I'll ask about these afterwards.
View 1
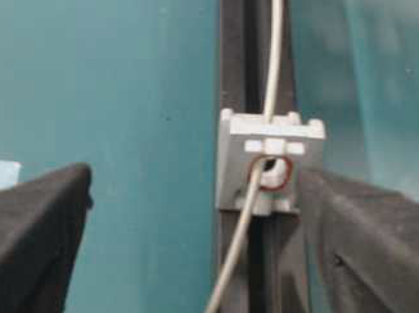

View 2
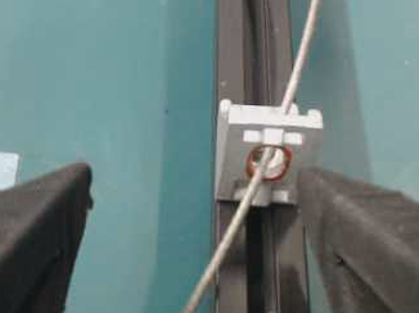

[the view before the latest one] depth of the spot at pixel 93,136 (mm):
246
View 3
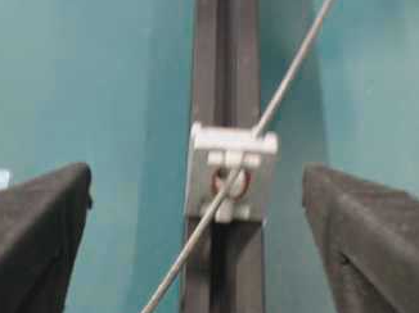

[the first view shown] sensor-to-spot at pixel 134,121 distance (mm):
252
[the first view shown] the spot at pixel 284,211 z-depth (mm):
187
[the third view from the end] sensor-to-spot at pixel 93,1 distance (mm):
284
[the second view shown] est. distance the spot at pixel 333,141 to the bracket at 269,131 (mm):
86
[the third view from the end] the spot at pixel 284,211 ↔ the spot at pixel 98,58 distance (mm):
105
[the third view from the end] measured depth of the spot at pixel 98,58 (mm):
267
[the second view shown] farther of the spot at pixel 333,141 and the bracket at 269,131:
spot at pixel 333,141
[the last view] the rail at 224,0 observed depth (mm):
270
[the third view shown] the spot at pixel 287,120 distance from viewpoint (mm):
286
